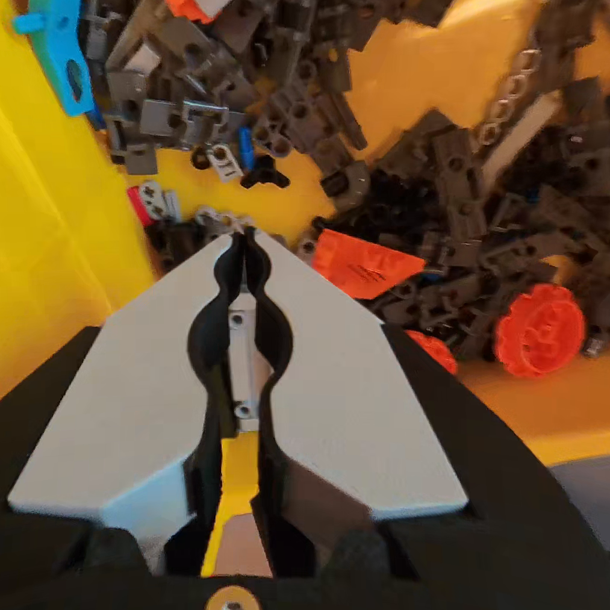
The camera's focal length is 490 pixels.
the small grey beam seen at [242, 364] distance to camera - 0.201 m.
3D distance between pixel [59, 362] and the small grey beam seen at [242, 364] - 0.120 m.
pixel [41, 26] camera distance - 0.123 m.
